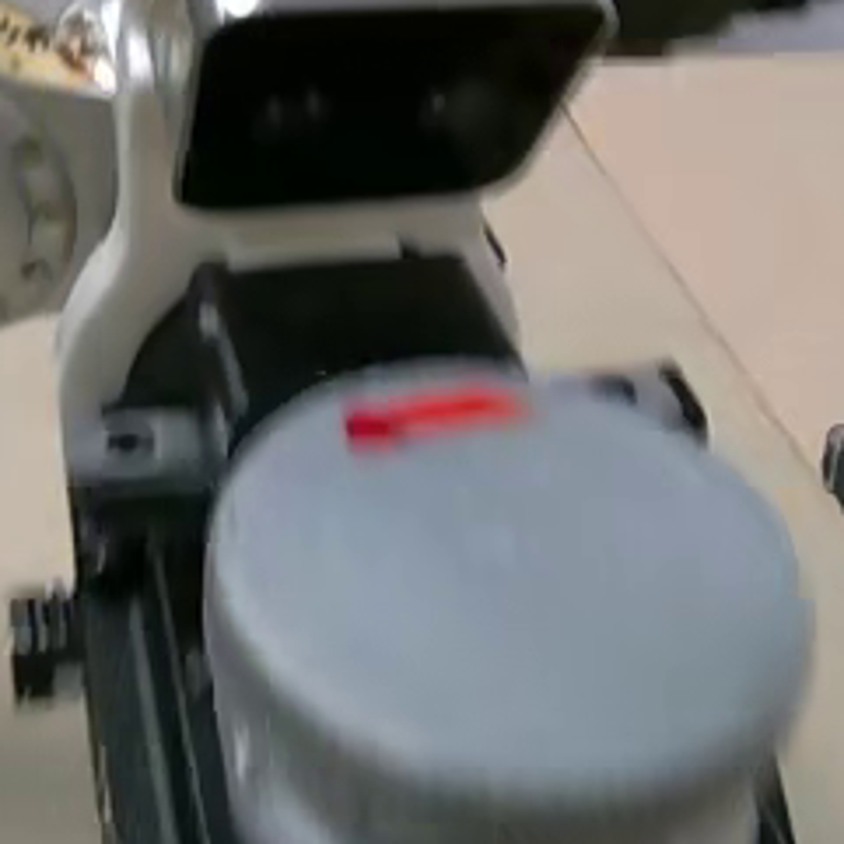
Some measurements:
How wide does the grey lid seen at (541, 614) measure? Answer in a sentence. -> From the image, the width of the grey lid seen at (541, 614) is estimated at 4.4 cm.
